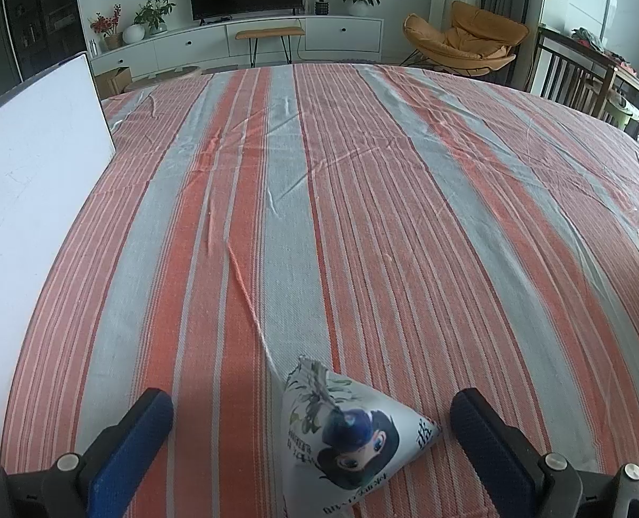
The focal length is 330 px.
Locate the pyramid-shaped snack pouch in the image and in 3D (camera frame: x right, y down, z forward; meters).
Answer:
(348, 443), at (0.007, 0.043, 0.068)

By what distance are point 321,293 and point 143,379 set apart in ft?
0.276

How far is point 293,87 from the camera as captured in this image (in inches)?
12.93

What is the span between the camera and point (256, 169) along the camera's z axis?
0.684ft

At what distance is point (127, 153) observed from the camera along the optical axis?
0.238m

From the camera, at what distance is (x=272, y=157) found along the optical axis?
0.219m

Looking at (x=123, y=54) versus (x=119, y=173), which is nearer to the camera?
(x=119, y=173)

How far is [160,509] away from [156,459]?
0.019 m

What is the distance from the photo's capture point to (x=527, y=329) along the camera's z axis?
0.425ft

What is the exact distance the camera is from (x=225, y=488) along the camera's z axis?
0.085m

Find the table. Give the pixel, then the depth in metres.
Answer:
(359, 199), 0.187 metres

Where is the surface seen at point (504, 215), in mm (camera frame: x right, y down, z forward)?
(118, -31, 184)

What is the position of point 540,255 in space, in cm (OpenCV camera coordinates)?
(13.1, -0.6, 16.2)

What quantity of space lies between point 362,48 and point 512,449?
2.844 m

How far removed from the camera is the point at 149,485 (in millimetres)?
82

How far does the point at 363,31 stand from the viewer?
215.3 cm

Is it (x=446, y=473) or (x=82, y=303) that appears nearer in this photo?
(x=446, y=473)

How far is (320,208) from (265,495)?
0.468 feet

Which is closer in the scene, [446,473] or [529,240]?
[446,473]
